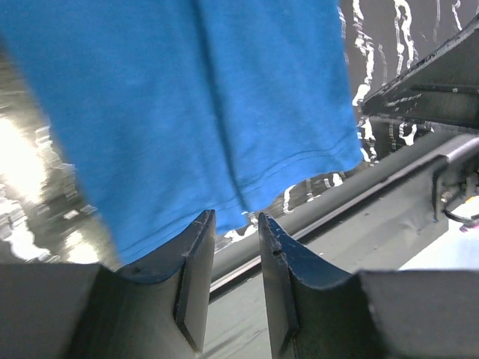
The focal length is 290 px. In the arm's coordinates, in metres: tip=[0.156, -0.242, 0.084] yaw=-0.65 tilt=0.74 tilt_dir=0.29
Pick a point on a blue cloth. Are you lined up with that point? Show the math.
Blue cloth: at (187, 108)
Where the gripper would land if it went straight down: (193, 185)
Offset right in the image ≈ -0.003 m
Offset up in the image ≈ 0.053 m
Image right, in the arm's axes = (cos(yaw), sin(yaw)) = (cos(-0.65), sin(-0.65)) = (0.796, -0.605)
Image up, in the arm's axes = (-sin(yaw), cos(yaw)) = (0.605, 0.796)
Move = offset right × image right + offset up × image up = -0.003 × (0.796, -0.605) + 0.053 × (0.605, 0.796) = (0.030, 0.044) m
New position = tip + move = (0.156, -0.242) + (0.030, 0.044) = (0.186, -0.198) m
Distance to move = √(0.030² + 0.044²) = 0.053 m
Lined up (within 0.02 m)? 0.053 ≥ 0.02, so no
